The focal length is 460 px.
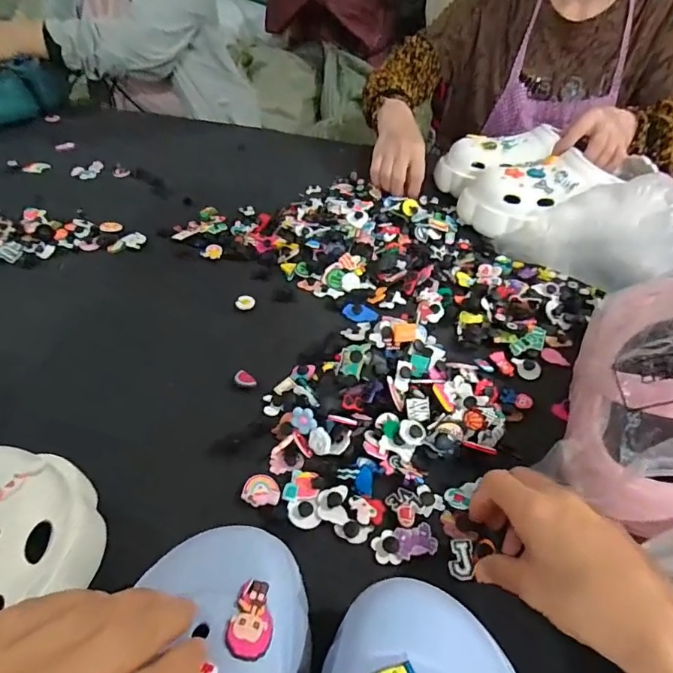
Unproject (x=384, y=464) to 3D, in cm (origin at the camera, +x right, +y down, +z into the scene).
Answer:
(3.9, 10.5, 37.7)

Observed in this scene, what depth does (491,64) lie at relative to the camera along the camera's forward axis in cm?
84.3

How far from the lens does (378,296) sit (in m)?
0.529

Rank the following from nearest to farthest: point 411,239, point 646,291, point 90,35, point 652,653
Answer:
point 652,653
point 646,291
point 411,239
point 90,35

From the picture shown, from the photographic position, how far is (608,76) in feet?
2.627

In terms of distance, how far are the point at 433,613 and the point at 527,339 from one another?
0.314 meters

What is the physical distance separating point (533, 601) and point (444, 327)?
292 millimetres

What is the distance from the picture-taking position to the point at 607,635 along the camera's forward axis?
225 millimetres

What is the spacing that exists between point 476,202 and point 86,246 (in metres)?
0.511

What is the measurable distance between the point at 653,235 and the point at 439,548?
0.402 metres

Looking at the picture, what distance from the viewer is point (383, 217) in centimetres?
64.3

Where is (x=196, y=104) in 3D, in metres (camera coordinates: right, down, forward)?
(-0.320, -0.531, 1.053)

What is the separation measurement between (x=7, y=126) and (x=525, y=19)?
3.156 ft

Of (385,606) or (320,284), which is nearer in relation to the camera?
(385,606)

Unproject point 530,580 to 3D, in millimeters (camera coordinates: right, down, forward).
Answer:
(112, 141, 265)

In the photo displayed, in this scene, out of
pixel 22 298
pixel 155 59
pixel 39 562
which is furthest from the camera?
pixel 155 59

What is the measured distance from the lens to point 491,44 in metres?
0.828

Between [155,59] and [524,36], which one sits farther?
[155,59]

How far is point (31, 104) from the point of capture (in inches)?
35.45

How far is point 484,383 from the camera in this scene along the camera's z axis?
1.427 ft

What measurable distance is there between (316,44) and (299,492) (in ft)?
7.079

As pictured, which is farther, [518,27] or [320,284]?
[518,27]

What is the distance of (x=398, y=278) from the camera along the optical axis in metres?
0.553
